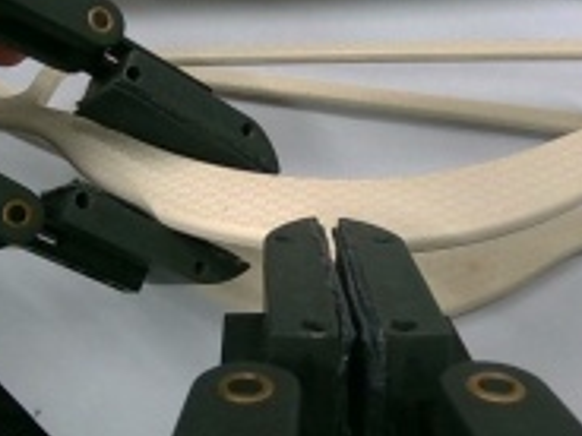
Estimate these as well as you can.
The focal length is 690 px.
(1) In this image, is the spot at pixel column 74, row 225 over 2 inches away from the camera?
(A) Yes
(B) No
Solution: (A) Yes
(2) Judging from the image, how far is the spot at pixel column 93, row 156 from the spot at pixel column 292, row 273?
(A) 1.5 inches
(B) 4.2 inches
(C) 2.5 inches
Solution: (C) 2.5 inches
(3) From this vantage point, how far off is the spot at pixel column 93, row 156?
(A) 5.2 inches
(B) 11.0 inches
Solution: (A) 5.2 inches
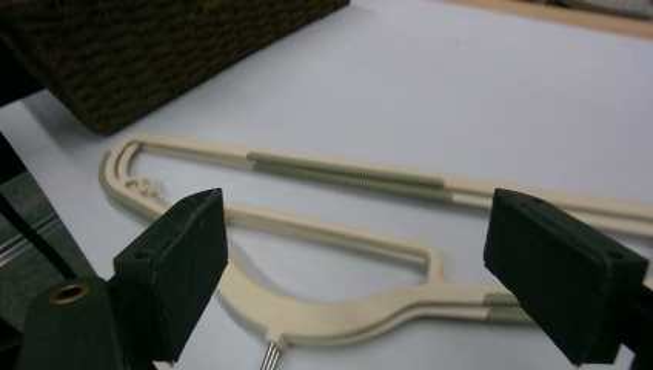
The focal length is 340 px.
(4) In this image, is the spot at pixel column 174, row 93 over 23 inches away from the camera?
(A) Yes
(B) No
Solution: (B) No
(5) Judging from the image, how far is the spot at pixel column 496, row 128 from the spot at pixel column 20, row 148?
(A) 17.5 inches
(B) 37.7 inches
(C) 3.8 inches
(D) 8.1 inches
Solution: (A) 17.5 inches
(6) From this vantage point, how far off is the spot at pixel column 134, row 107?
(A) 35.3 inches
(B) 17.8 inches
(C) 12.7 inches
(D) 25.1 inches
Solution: (C) 12.7 inches
